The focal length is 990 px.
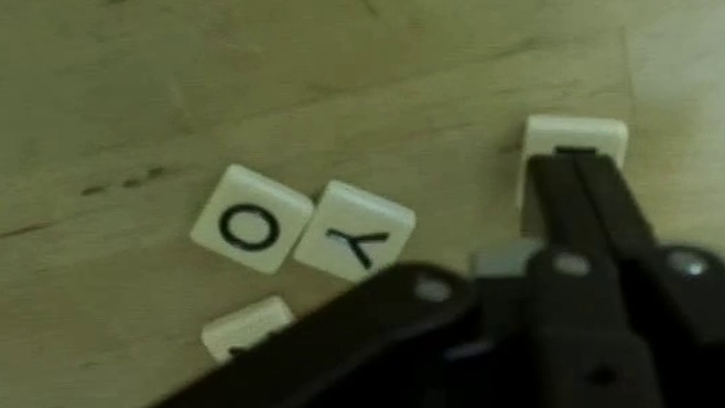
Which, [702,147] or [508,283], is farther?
[702,147]

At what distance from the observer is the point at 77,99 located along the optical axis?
7.24 inches

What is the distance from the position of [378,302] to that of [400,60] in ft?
0.233

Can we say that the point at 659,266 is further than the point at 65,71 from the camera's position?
No

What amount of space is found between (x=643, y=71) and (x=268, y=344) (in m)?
0.099

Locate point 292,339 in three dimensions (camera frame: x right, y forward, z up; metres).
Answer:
(-0.008, 0.112, -0.015)

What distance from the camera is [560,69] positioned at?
0.179m

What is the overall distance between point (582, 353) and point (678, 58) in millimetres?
93

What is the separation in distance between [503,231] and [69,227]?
3.39 inches

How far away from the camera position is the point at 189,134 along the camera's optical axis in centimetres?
18.8

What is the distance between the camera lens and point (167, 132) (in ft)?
0.615

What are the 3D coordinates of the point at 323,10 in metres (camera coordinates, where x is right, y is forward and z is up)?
(-0.007, 0.173, 0.034)

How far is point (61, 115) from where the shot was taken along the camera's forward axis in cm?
18.6

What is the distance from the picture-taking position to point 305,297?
0.684 feet

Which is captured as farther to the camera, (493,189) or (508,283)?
(493,189)

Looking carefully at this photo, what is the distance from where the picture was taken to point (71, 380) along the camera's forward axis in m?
0.222

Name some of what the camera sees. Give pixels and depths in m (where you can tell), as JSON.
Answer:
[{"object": "partly hidden tile", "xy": [245, 324]}, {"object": "half-covered tile", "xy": [575, 133], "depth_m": 0.183}]

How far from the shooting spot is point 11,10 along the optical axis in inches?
6.87
